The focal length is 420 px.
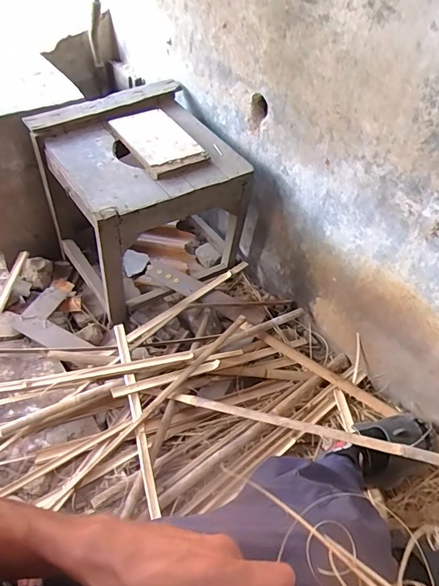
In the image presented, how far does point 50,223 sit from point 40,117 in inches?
12.81

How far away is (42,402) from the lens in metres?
1.03

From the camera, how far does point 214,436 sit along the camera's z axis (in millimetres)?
1015

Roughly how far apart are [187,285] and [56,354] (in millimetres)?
418

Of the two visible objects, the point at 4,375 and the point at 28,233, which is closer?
the point at 4,375

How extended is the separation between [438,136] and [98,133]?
30.80 inches

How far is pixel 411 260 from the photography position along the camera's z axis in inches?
33.64

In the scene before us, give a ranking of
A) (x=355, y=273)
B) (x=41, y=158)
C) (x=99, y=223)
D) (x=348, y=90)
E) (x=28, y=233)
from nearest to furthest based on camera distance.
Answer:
(x=348, y=90)
(x=99, y=223)
(x=355, y=273)
(x=41, y=158)
(x=28, y=233)

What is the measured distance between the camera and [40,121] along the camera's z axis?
1.01m

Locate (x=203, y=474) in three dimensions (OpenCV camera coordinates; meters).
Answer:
(-0.037, 0.417, 0.956)

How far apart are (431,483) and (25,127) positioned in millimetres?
1251

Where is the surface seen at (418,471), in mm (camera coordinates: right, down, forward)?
(444, 399, 928)

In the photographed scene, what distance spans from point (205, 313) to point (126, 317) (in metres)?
0.22

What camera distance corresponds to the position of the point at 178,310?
3.839 feet

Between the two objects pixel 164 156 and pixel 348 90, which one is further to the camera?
pixel 164 156

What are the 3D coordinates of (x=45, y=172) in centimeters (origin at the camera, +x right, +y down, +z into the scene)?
(-47.3, -32.9, 113.5)

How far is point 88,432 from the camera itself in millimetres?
1006

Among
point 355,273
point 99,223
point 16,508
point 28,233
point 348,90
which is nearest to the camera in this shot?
point 16,508

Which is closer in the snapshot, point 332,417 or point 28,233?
point 332,417

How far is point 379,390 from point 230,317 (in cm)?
44.3

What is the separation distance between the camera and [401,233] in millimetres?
848

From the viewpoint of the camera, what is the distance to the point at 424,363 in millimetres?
949

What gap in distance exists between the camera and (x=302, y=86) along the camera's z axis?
2.863 feet
